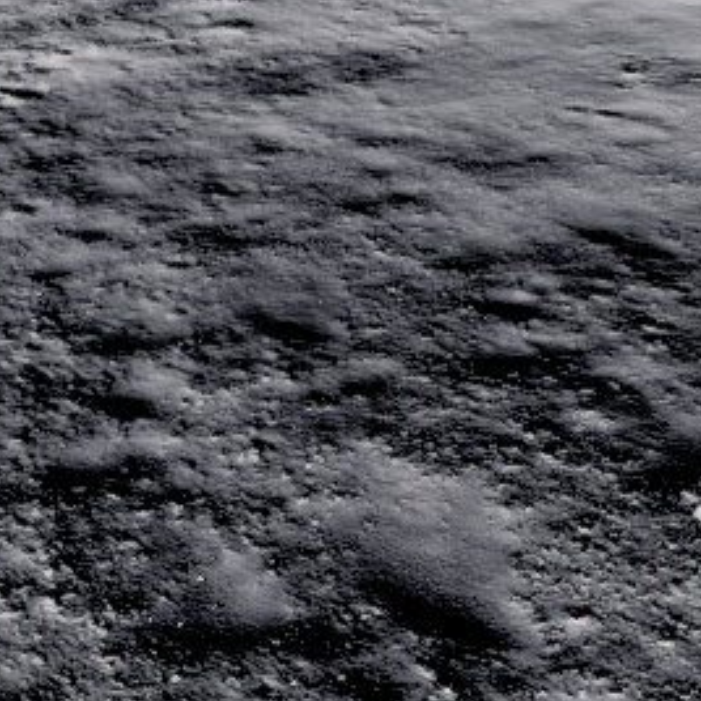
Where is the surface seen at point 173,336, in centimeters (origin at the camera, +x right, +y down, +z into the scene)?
(-191, -11, 910)

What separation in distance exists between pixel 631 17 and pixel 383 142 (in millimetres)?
6899

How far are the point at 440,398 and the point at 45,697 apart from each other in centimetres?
420

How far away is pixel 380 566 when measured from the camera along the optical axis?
6153mm

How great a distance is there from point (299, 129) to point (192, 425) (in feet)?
24.9

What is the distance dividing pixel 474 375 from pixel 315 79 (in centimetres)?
953

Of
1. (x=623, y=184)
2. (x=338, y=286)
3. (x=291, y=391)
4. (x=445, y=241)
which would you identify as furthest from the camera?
(x=623, y=184)

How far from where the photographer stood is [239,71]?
16.7m

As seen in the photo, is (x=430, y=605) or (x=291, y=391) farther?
(x=291, y=391)

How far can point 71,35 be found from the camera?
19677 mm

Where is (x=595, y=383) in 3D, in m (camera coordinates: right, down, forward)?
(2.28, 0.35, 7.84)

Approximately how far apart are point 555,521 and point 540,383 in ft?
6.07

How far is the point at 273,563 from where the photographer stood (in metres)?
6.27

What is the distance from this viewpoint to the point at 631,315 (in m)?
8.79

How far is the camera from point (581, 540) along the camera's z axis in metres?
6.18

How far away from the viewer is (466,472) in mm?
6920

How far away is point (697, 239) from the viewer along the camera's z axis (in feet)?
32.9

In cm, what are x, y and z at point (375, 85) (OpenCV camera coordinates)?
(44, -460, 1536)

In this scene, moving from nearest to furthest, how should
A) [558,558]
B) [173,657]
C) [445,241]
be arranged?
[173,657], [558,558], [445,241]

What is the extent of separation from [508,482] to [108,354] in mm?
4540

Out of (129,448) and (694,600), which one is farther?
(129,448)

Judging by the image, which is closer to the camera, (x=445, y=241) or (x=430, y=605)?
(x=430, y=605)

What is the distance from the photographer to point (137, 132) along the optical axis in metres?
14.7
